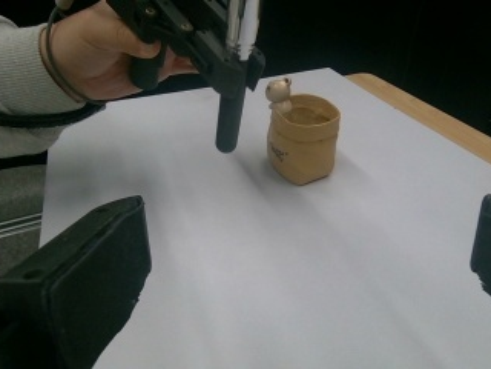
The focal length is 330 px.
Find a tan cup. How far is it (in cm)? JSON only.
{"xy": [303, 129], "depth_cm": 32.9}
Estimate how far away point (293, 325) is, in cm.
24.6
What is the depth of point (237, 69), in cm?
19.8
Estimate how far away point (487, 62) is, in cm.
125.1
